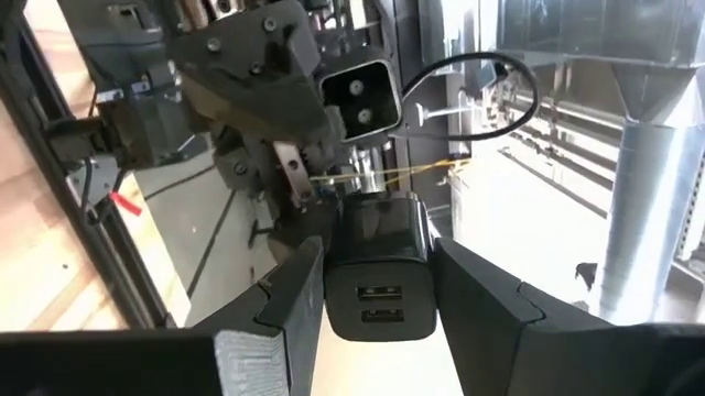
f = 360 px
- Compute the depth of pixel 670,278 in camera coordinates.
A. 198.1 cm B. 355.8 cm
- A
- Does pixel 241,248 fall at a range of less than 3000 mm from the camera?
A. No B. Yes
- A
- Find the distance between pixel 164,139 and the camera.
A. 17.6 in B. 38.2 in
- A
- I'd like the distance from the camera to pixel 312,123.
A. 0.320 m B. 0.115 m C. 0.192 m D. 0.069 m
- B
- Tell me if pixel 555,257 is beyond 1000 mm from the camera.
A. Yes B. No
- A
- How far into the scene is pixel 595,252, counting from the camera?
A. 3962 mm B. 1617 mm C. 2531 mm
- C
